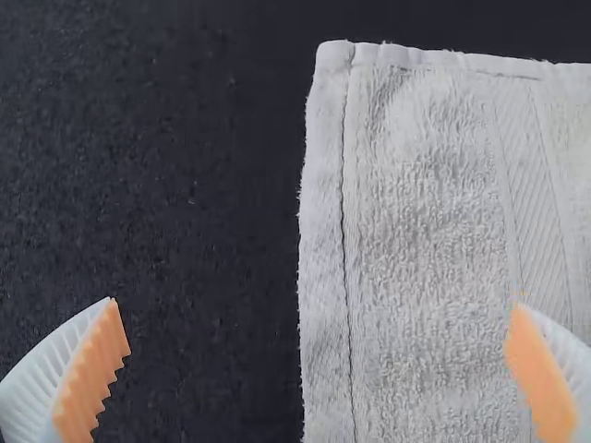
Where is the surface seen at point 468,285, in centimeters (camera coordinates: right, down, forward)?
(4.6, 1.7, 15.1)

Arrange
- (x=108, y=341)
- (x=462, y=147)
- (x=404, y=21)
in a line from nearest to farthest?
(x=108, y=341) → (x=462, y=147) → (x=404, y=21)

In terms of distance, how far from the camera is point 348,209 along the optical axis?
6.31 inches

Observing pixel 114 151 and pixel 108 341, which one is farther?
pixel 114 151

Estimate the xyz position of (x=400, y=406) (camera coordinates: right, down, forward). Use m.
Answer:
(0.024, 0.051, 0.139)

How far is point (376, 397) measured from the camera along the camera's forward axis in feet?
0.462

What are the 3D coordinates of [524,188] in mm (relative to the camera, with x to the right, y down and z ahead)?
(70, -14, 161)

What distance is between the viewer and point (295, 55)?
18.2 centimetres

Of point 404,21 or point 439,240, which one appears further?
point 404,21

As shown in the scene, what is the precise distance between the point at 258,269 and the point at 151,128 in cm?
6.7

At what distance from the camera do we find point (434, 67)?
0.585 ft

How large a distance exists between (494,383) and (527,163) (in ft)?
0.251

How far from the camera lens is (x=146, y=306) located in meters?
0.152

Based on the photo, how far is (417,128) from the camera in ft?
0.556

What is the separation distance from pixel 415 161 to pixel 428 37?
0.058 metres

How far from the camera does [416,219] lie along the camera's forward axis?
0.158 meters

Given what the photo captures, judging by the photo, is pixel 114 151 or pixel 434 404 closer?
pixel 434 404

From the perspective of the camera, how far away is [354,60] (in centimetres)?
18.0

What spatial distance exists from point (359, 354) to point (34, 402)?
0.094 m

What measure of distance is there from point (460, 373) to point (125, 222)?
0.119 metres

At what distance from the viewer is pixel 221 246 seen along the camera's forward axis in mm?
158

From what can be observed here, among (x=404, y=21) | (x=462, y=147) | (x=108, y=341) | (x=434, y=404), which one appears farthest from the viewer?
(x=404, y=21)

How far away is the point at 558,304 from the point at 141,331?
13.3 cm
